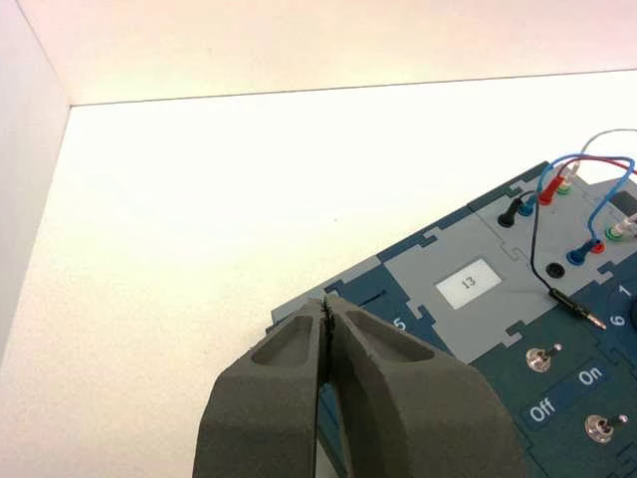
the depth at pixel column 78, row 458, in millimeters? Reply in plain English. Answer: From where the picture was taken, pixel column 78, row 458 is about 297 mm away.
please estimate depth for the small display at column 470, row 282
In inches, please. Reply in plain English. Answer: The depth of the small display at column 470, row 282 is 14 in.
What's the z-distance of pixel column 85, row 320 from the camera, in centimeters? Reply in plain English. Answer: Pixel column 85, row 320 sits 35 cm from the camera.
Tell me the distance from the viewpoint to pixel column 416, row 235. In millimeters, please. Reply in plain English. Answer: Relative to the camera, pixel column 416, row 235 sits at a depth of 375 mm.
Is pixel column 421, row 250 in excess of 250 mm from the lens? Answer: yes
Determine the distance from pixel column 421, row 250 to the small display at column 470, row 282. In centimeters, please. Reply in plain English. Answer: Straight-line distance, pixel column 421, row 250 to the small display at column 470, row 282: 5 cm.
